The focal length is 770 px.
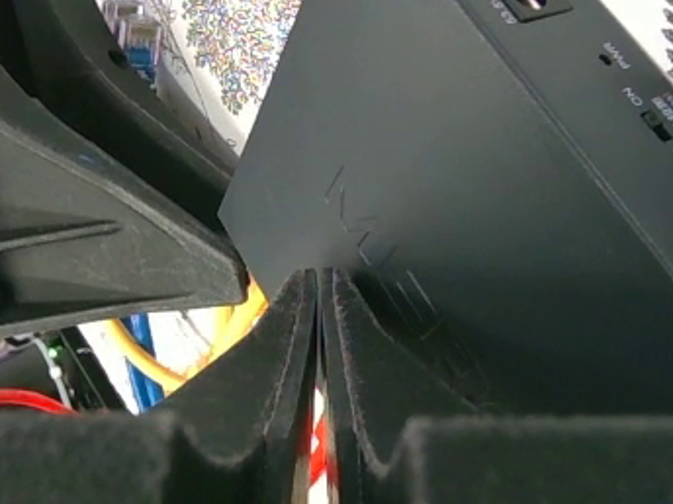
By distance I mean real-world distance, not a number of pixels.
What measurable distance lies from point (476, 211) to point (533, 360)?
0.02 meters

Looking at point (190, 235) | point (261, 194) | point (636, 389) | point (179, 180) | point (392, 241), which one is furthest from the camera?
point (179, 180)

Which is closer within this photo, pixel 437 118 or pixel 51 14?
pixel 437 118

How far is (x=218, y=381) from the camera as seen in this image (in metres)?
0.09

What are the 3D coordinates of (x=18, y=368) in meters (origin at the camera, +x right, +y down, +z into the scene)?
(-0.207, 0.075, 0.502)

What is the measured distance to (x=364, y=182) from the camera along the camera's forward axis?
13.3 cm

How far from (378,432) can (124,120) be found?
166 millimetres

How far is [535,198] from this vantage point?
0.10 meters

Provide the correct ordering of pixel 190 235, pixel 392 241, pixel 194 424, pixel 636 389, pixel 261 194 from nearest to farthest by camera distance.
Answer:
pixel 194 424
pixel 636 389
pixel 392 241
pixel 261 194
pixel 190 235

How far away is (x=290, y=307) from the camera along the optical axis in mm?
120

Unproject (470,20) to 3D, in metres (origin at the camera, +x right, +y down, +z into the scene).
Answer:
(0.018, -0.031, 0.101)

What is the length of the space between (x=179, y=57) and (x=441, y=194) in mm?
146

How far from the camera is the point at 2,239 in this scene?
19.5 centimetres

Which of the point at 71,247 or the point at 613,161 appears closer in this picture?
the point at 613,161

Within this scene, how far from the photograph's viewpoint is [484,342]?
0.395 ft

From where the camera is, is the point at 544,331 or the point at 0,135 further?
the point at 0,135

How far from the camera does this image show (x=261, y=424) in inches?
3.11

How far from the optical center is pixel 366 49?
121 millimetres

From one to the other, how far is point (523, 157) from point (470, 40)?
1.7cm

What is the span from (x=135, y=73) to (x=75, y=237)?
0.209ft

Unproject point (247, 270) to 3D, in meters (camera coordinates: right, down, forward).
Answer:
(-0.022, 0.004, 0.190)

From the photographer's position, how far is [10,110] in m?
0.18

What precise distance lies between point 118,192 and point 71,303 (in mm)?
35
